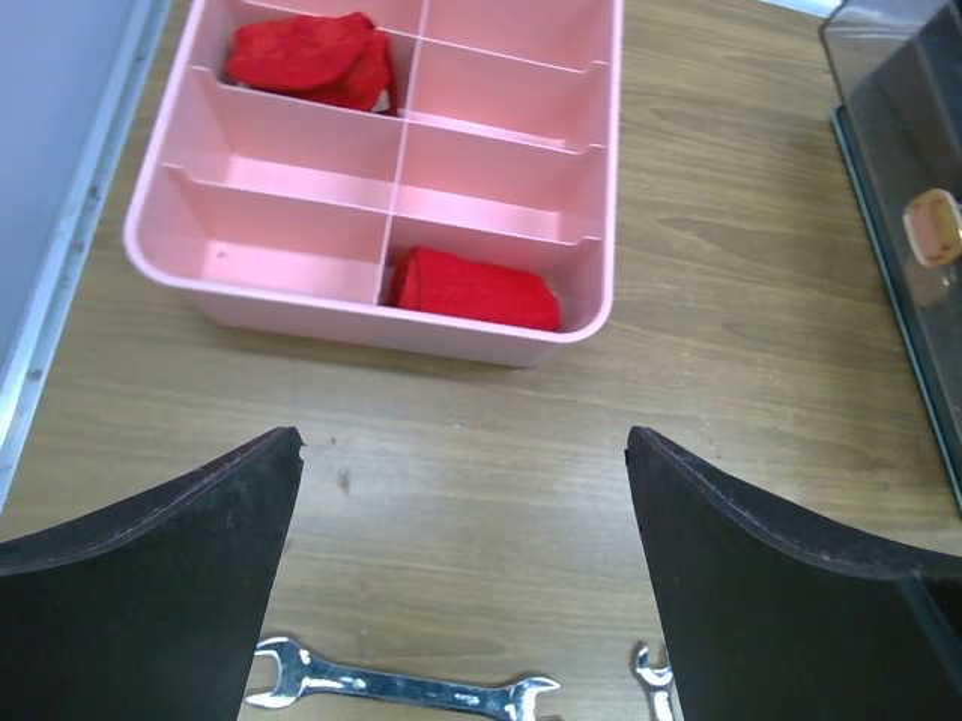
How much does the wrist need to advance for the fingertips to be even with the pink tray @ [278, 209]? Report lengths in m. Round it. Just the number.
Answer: 0.19
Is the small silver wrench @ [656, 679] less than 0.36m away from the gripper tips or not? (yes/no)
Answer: yes
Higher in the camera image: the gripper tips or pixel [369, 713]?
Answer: the gripper tips
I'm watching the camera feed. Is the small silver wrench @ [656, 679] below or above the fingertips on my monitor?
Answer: below
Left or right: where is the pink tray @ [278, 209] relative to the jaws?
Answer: left
